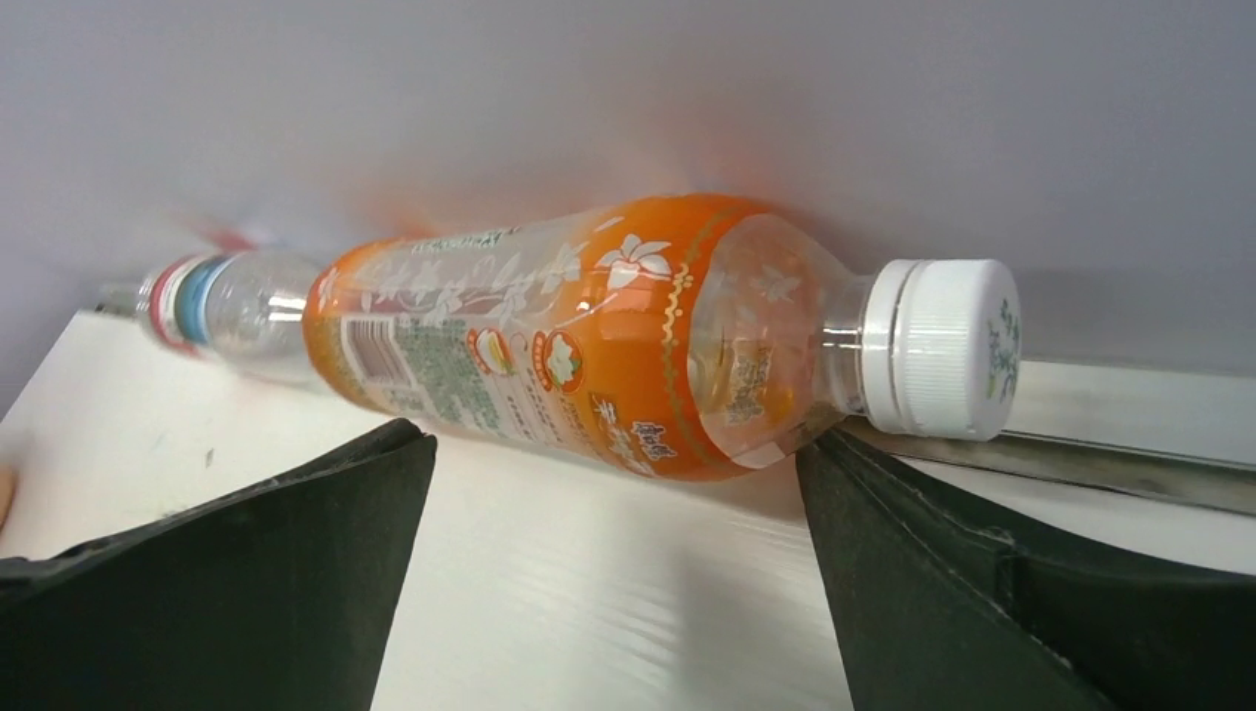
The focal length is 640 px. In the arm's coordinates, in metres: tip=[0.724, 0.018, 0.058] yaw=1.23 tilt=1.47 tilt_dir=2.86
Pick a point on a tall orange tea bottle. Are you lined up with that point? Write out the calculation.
Tall orange tea bottle: pixel (647, 334)
Where the gripper would land if it went straight down: (612, 431)
Gap right in the picture ≈ 0.030 m
Gap up in the picture ≈ -0.004 m
Picture right, in the arm's axes = (cos(yaw), sin(yaw)) = (cos(1.23), sin(1.23)) = (0.334, 0.942)
Picture up, in the arm's axes = (-sin(yaw), cos(yaw)) = (-0.942, 0.334)
Move = gap right * picture right + gap up * picture up = 0.030 * (0.334, 0.942) + (-0.004) * (-0.942, 0.334) = (0.014, 0.027) m
New position = tip + move = (0.724, 0.018) + (0.014, 0.027) = (0.738, 0.045) m
Distance to move = sqrt(0.014^2 + 0.027^2) = 0.030 m
Lined up (within 0.02 m)? 0.030 >= 0.02, so no
